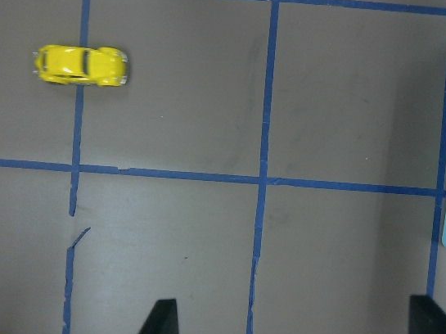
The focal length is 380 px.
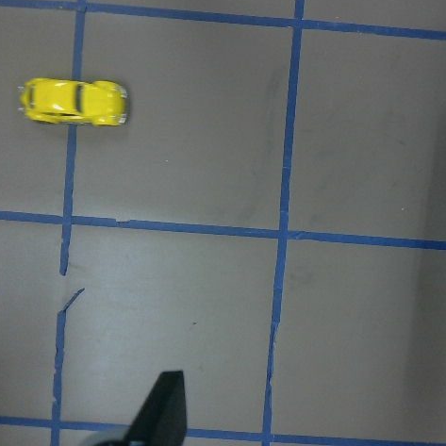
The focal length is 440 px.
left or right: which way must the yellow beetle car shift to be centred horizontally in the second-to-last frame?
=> Right
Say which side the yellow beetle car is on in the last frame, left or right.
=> Left
